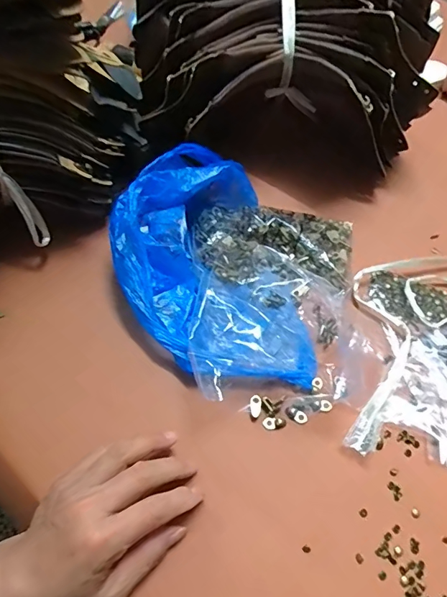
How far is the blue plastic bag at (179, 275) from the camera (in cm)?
39.0
